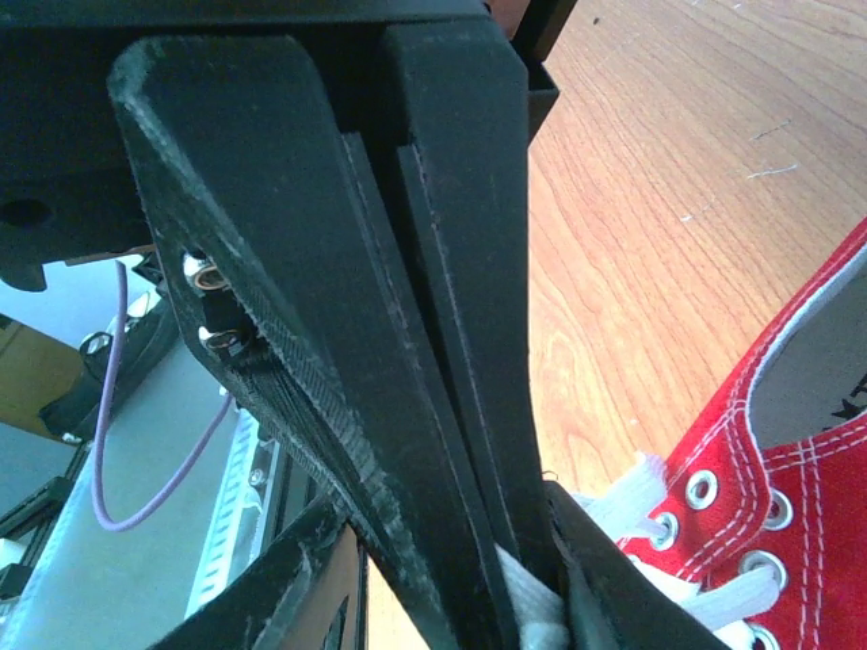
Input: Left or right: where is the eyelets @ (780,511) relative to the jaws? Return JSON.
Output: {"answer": "right"}
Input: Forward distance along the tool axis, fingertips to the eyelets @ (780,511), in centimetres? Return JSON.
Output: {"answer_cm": 2.5}
